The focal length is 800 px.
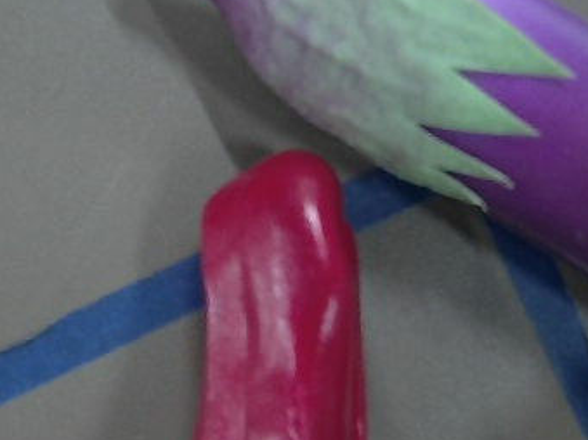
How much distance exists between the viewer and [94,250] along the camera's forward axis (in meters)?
0.150

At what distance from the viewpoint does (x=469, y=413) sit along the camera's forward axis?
15.9cm

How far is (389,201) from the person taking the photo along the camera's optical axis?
0.525 ft

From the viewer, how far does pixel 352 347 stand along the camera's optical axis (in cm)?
13.4

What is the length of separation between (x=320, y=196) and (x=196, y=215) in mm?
31

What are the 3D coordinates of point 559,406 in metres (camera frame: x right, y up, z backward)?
(0.053, -0.037, -0.162)

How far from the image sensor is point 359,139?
13.9 centimetres

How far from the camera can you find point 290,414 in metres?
0.127

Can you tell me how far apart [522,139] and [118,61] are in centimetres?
7.5

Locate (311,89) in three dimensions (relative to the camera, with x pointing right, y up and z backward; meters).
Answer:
(0.003, 0.022, -0.136)

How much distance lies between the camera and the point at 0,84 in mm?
150

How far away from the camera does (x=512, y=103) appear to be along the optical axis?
0.129 m

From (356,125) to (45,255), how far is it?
62mm

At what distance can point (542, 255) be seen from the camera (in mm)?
164

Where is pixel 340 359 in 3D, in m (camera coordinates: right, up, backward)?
(0.008, -0.023, -0.131)

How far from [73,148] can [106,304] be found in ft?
0.099

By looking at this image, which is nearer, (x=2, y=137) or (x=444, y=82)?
(x=444, y=82)

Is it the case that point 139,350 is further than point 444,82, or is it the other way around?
point 139,350

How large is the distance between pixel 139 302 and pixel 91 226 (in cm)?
1.7

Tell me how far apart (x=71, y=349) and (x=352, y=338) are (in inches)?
2.10
